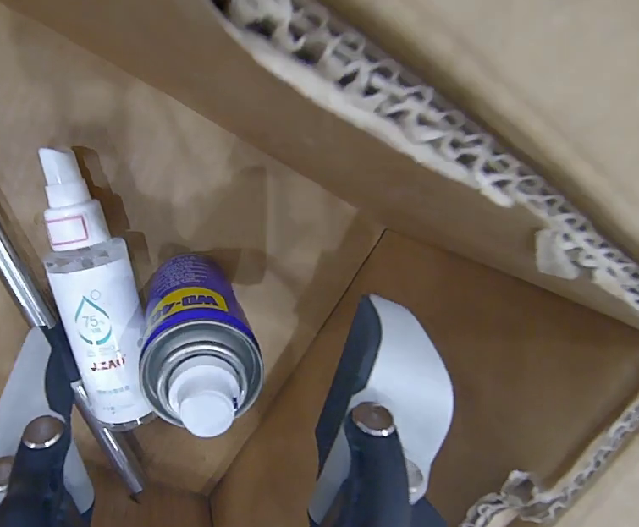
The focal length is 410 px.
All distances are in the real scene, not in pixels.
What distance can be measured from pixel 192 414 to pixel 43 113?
156 millimetres

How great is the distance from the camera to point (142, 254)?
0.668 feet

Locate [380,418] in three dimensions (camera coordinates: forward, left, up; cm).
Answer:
(8.6, -1.2, -3.3)

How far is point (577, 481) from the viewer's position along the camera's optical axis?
11.7 cm

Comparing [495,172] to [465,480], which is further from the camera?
[465,480]

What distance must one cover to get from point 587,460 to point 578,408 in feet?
0.046

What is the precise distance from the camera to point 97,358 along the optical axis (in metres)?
0.172

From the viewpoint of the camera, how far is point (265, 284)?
0.767 ft

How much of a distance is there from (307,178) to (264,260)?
0.050 m

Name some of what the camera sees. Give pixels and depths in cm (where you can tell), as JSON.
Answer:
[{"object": "blue-and-yellow aerosol can", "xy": [189, 305], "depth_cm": 15.0}, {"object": "clear spray bottle", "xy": [91, 297]}]

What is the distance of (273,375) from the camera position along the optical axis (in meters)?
0.254

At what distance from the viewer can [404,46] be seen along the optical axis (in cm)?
6.1

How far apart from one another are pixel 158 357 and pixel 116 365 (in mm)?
58

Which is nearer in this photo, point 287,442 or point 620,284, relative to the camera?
point 620,284

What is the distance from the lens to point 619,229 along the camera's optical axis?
0.082 meters

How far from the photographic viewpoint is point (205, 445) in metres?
0.252

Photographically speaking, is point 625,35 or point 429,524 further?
point 429,524

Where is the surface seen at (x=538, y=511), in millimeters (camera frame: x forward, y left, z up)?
(119, -60, -68)
